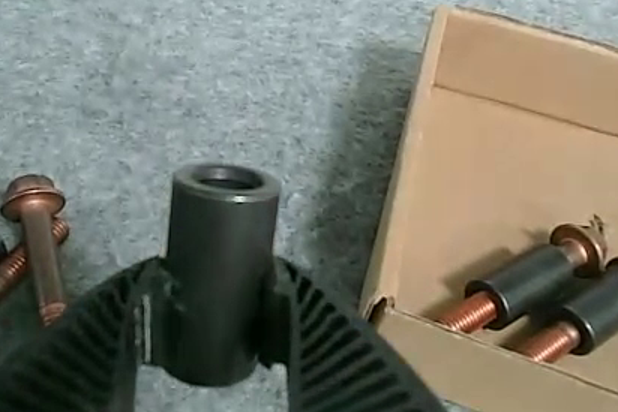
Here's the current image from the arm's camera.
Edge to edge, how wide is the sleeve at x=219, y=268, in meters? Around 0.019 m.
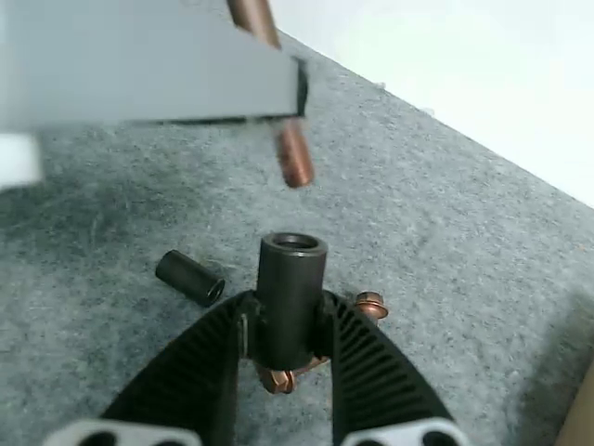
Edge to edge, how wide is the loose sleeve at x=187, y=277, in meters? Around 0.017 m.
